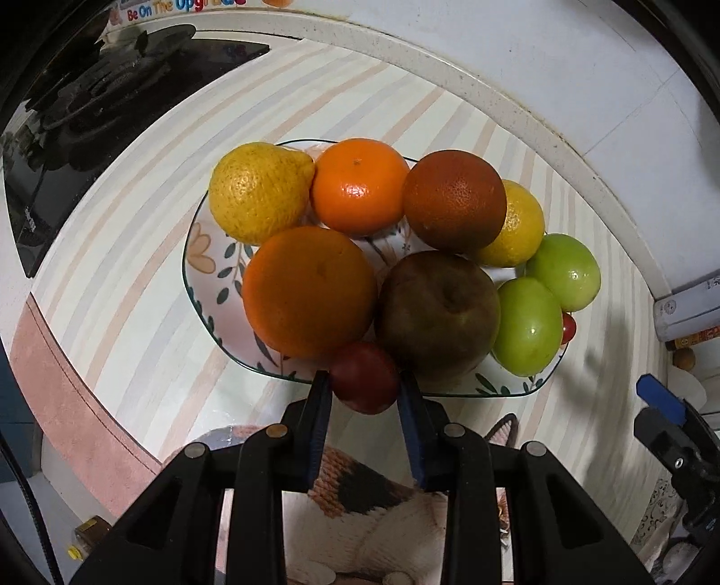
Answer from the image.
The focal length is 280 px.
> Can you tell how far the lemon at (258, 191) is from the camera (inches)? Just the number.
4.4
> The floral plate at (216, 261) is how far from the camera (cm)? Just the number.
14.4
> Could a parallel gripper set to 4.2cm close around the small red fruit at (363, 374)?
Yes
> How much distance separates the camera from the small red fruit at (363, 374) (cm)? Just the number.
10.8
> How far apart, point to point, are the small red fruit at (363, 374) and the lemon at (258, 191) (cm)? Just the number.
9.3
